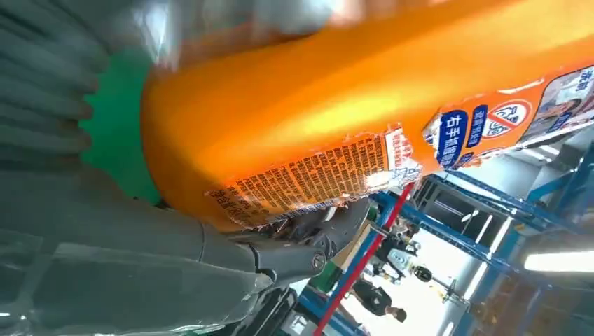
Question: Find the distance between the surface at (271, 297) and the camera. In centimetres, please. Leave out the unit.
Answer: 85.3

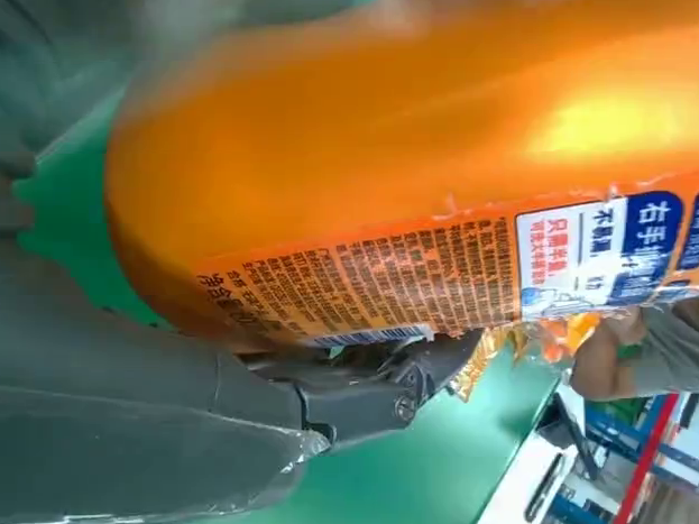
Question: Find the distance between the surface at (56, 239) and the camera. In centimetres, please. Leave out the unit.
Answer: 21.2

